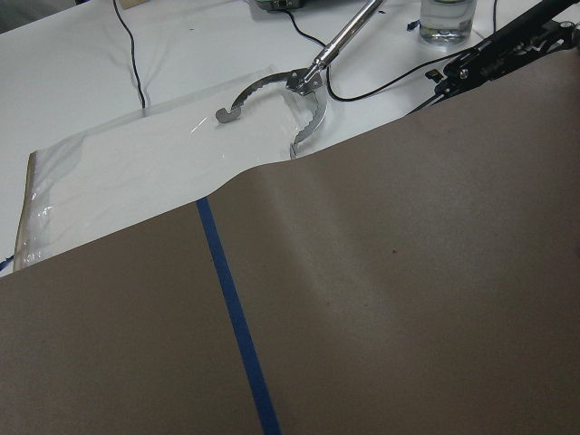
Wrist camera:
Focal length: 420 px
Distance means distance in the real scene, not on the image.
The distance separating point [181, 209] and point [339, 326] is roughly seven inches.
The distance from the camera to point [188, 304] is twelve inches.
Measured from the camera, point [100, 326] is twelve inches away.
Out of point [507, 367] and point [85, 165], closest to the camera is point [507, 367].
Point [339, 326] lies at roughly eleven inches from the camera.
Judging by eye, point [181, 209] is fourteen inches from the camera.
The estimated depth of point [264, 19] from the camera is twenty-seven inches.
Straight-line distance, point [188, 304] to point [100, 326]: three inches.
